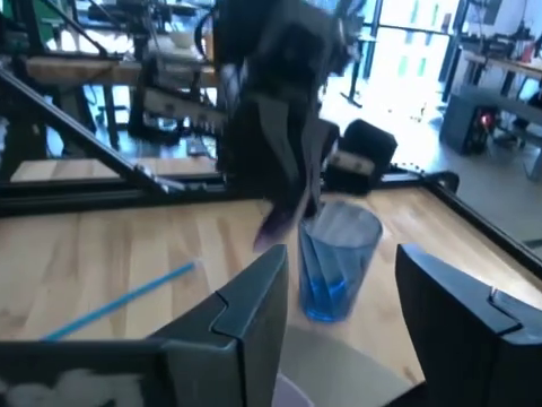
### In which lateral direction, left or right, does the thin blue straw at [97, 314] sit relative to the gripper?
Left.

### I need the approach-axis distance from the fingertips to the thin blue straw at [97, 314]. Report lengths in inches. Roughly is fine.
Approximately 9in.

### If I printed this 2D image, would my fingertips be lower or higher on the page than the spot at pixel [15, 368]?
Higher.

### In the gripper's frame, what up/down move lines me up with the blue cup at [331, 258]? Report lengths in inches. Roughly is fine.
Down by 5in.

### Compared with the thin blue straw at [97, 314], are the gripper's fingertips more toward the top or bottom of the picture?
Top.

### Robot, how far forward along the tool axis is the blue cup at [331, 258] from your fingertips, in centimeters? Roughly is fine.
Approximately 22cm.

